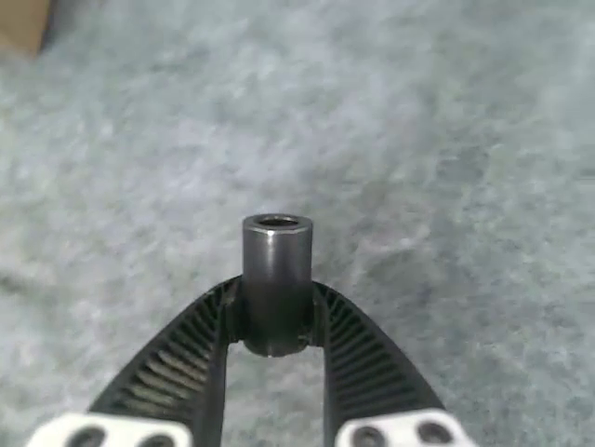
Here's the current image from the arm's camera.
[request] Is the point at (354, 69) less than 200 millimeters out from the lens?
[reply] Yes
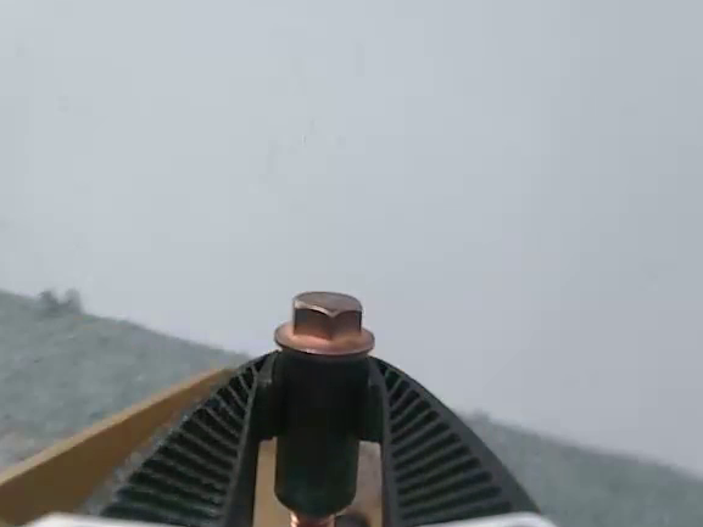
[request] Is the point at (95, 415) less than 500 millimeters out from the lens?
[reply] Yes
